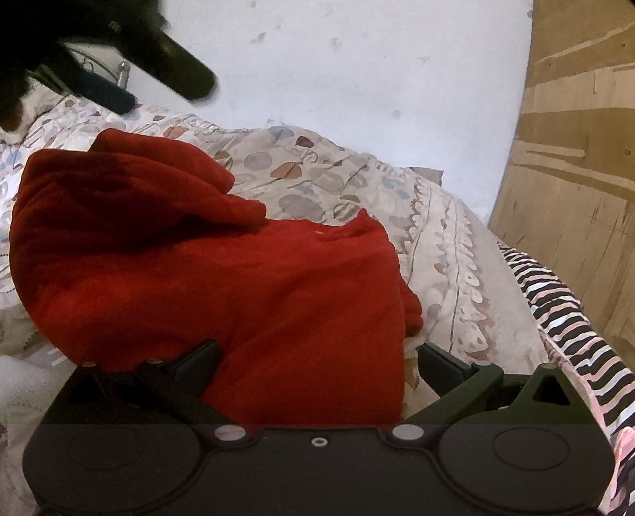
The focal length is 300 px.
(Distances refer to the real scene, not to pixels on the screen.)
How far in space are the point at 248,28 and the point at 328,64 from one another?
0.495 meters

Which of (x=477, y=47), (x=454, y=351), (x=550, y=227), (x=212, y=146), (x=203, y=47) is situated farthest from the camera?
(x=203, y=47)

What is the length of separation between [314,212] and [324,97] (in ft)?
3.687

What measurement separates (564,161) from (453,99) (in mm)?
643

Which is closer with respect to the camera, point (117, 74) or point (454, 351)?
point (454, 351)

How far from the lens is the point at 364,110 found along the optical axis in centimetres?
130.6

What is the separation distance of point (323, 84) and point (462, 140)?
717 millimetres

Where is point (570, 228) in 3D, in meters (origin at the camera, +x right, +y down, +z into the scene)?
(0.776, -0.102, 0.690)

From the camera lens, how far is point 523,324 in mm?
295

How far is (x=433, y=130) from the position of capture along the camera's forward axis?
1.272 meters

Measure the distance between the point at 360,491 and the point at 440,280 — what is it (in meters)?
0.305

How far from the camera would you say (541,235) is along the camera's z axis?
857 mm

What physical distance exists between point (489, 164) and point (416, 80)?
541 millimetres

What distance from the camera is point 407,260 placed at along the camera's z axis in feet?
1.193

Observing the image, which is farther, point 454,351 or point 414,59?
point 414,59

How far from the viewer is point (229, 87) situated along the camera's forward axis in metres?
1.361

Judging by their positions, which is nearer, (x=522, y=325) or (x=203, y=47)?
(x=522, y=325)

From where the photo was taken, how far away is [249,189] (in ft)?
1.499

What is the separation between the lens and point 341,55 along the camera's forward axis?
1223 mm

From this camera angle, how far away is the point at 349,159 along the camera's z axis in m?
0.654

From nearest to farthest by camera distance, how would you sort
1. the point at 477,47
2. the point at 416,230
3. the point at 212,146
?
the point at 416,230
the point at 212,146
the point at 477,47

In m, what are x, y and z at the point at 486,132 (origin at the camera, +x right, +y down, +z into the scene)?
(0.810, -0.617, 1.212)

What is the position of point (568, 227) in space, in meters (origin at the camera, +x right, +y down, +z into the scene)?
(0.779, -0.107, 0.700)
